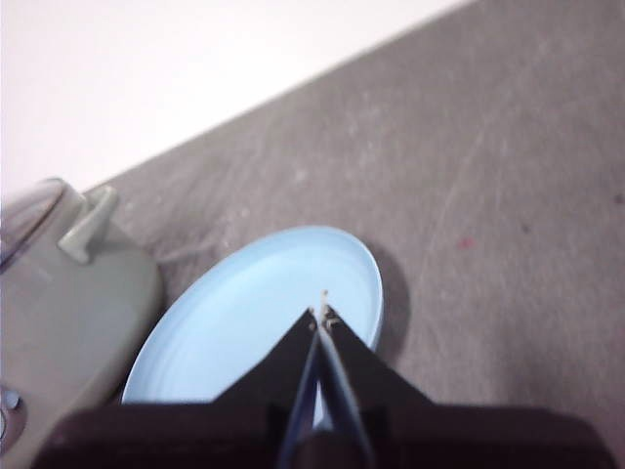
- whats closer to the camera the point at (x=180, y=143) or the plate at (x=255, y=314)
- the plate at (x=255, y=314)
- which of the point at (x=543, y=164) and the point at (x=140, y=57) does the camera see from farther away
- the point at (x=140, y=57)
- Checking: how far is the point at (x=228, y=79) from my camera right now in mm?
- 765 mm
